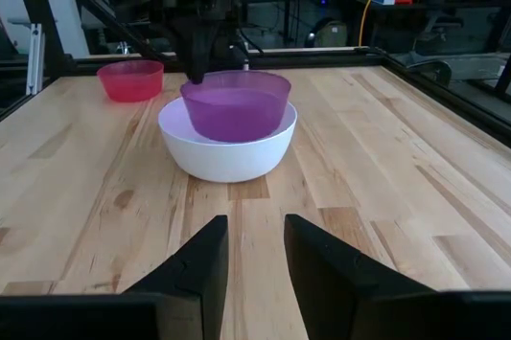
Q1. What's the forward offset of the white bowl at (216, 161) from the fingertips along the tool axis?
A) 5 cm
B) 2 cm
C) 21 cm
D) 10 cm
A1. C

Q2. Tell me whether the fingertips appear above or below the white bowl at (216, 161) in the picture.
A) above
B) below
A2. B

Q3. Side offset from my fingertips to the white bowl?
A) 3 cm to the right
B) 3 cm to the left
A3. B

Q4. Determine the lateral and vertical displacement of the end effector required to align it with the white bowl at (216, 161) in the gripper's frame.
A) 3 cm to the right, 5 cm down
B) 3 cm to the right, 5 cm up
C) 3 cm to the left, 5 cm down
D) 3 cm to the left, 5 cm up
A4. C

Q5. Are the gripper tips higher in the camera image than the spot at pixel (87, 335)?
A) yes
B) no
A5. A

